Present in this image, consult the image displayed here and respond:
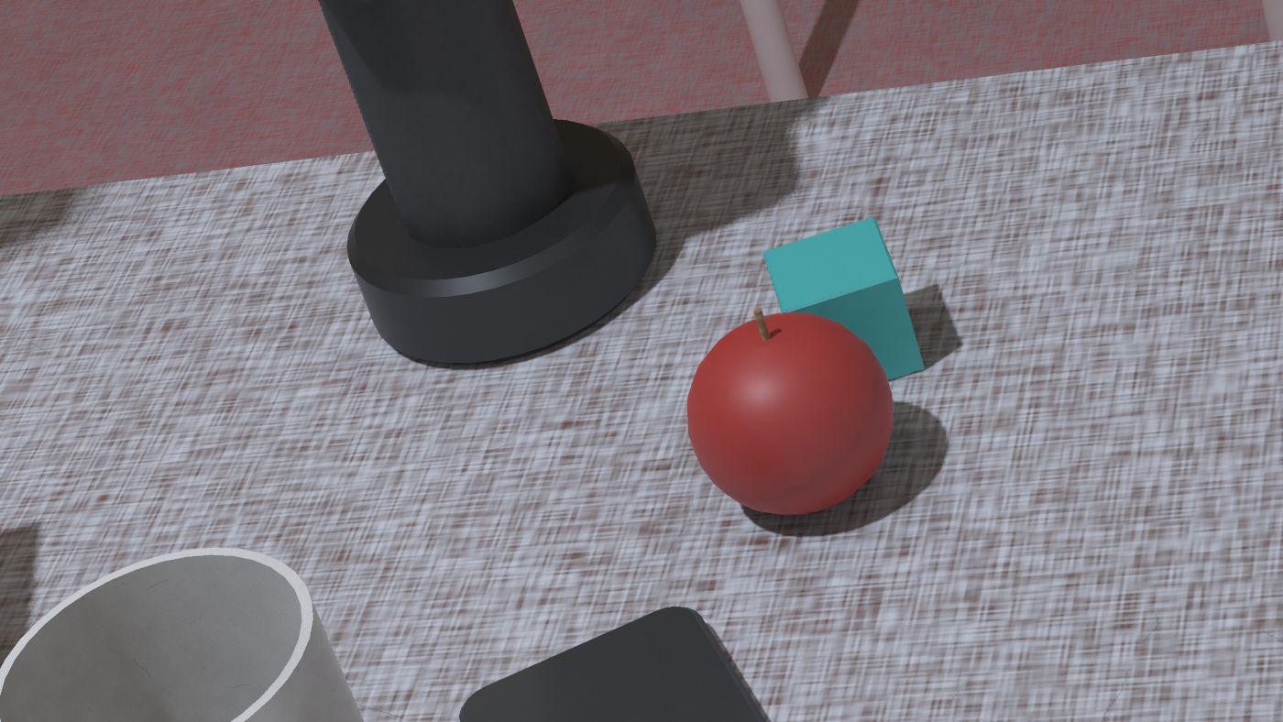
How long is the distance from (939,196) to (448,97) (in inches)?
6.62

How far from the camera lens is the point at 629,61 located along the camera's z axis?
272.5 centimetres

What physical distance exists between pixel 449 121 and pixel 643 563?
0.168 m

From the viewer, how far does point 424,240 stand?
114.6 centimetres

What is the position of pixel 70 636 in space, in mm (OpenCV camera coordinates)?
(-151, 73, 922)

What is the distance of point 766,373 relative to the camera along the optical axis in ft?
3.285

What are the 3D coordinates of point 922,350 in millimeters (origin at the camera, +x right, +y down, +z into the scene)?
(87, -3, 1083)

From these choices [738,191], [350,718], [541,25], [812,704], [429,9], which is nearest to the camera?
[350,718]

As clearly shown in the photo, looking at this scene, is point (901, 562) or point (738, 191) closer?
point (901, 562)

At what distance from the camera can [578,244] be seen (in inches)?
44.36

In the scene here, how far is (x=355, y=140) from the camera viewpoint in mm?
2744

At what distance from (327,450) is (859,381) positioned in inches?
8.15

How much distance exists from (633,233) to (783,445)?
0.169 meters

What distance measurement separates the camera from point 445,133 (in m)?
1.113

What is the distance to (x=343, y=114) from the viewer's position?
109.57 inches

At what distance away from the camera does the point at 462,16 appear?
1095 mm

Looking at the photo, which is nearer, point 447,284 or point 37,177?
point 447,284
